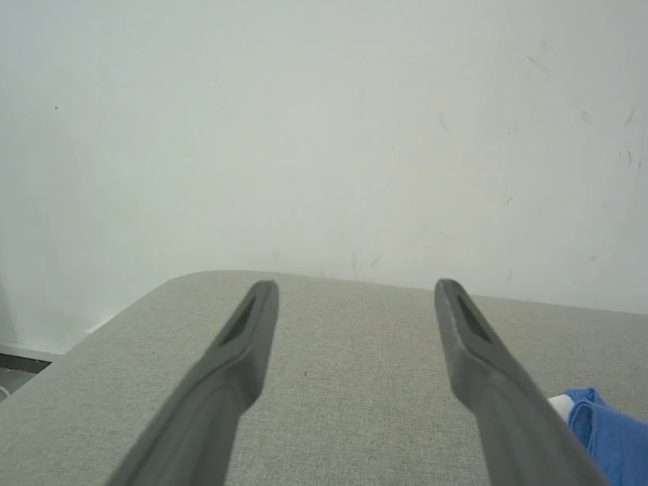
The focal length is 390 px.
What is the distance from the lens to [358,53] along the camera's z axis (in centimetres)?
56.2

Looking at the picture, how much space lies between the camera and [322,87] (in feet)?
1.946

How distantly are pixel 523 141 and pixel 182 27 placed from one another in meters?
0.549

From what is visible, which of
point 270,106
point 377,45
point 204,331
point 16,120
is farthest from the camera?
point 16,120

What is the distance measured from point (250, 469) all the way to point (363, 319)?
0.210 m

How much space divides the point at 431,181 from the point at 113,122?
0.545 m

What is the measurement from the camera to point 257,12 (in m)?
0.575

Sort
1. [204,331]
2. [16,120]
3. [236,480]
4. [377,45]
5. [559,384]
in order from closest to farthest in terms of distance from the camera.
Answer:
[236,480] < [559,384] < [204,331] < [377,45] < [16,120]

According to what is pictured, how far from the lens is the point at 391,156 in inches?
23.96

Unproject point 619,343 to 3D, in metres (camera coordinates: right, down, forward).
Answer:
(0.317, 0.109, 0.383)

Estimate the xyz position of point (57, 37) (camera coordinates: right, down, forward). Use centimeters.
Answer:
(-43.4, -33.5, 66.0)

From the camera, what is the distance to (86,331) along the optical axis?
2.833 feet

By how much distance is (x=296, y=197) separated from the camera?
0.674 m

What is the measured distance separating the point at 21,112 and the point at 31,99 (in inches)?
1.37

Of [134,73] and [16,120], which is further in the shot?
[16,120]

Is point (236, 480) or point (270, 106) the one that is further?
point (270, 106)

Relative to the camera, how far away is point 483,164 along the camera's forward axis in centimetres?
58.0

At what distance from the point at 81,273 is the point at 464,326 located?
0.926m

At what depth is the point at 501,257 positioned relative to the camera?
630mm

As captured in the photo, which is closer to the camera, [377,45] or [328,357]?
[328,357]

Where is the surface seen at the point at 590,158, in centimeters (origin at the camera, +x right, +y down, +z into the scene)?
(40.0, -12.8, 53.9)

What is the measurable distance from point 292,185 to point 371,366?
0.384 metres

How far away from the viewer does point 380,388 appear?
0.331 m
